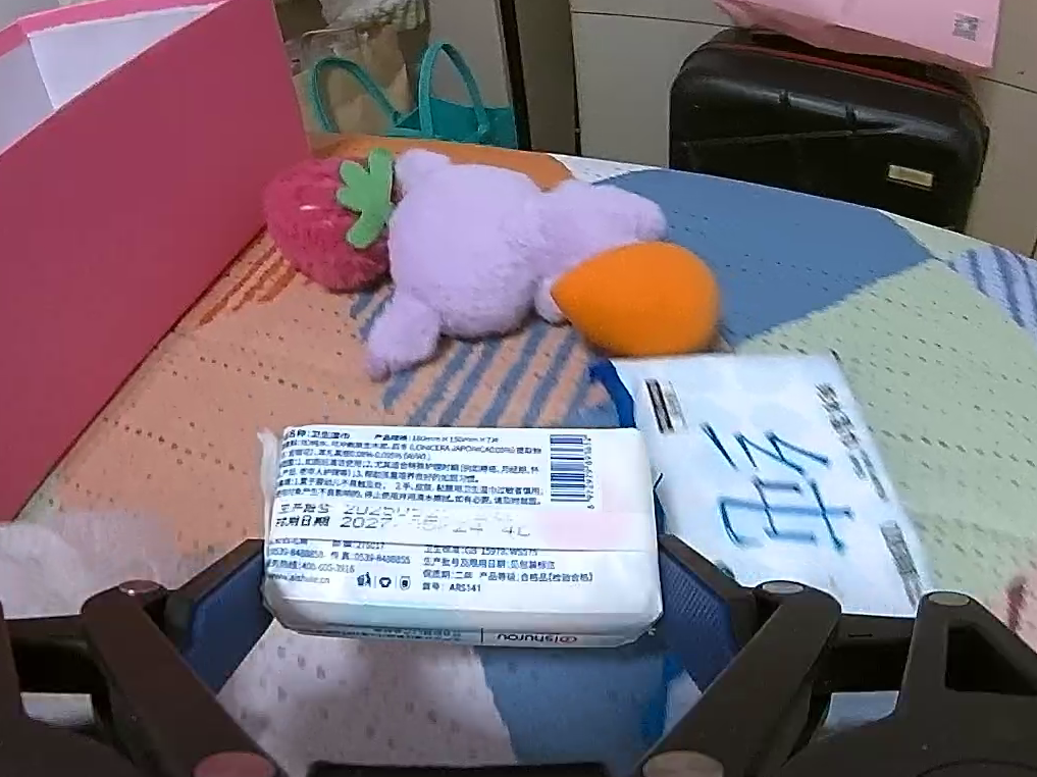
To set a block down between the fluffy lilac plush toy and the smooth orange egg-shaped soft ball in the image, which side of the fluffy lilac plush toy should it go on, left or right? right
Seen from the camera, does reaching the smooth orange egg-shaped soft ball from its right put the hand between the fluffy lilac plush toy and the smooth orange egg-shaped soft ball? no
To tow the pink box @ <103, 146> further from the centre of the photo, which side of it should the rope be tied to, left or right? left
